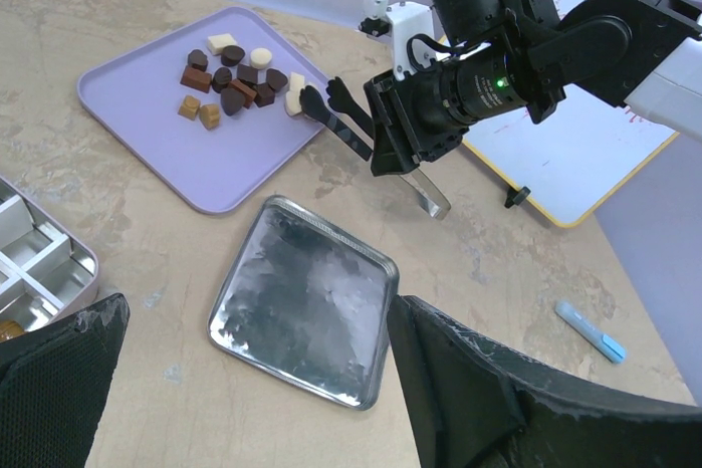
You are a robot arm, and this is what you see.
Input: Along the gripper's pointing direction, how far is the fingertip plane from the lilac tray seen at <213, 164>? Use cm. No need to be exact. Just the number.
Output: 31
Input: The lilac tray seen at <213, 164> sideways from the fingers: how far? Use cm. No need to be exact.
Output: left 8
